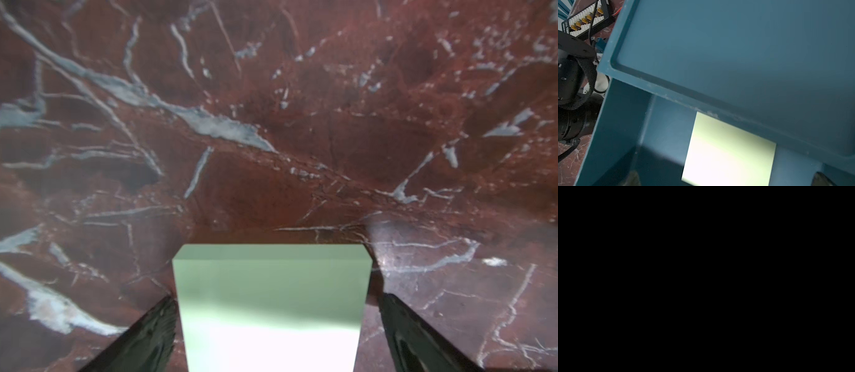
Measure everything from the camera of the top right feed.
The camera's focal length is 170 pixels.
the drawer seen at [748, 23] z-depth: 110 mm
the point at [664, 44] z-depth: 128 mm
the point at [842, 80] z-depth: 87 mm
